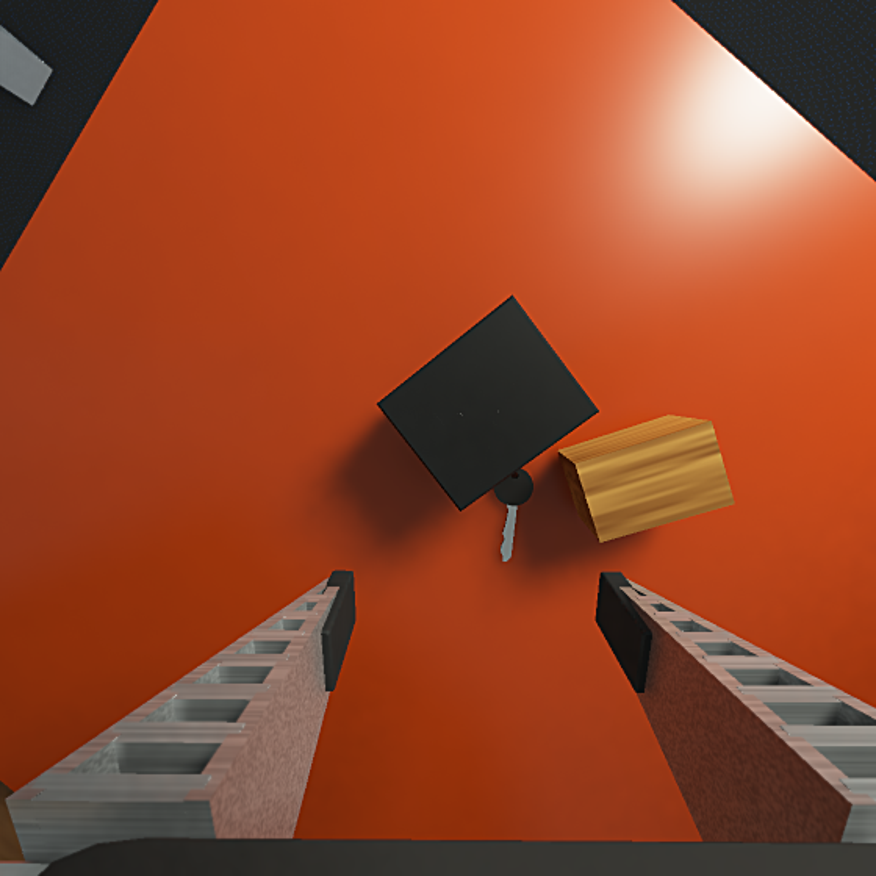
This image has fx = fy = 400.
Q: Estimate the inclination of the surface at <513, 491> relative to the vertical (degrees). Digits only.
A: 90
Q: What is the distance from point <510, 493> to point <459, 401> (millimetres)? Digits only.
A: 73
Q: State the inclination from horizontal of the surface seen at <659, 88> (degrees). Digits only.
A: 0
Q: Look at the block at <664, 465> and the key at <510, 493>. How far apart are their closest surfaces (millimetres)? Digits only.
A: 18
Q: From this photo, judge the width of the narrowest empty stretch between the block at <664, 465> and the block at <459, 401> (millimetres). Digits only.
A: 15
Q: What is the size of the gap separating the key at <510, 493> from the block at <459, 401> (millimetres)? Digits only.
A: 5
